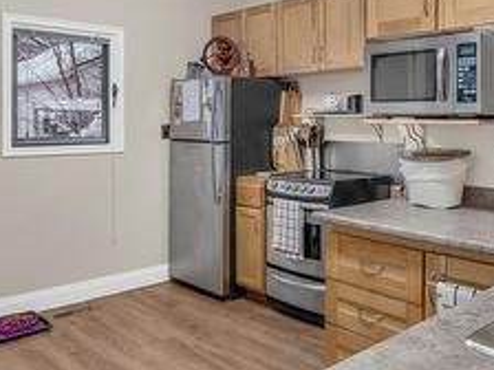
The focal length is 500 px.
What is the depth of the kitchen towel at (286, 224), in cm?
316.8
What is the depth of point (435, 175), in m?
2.287
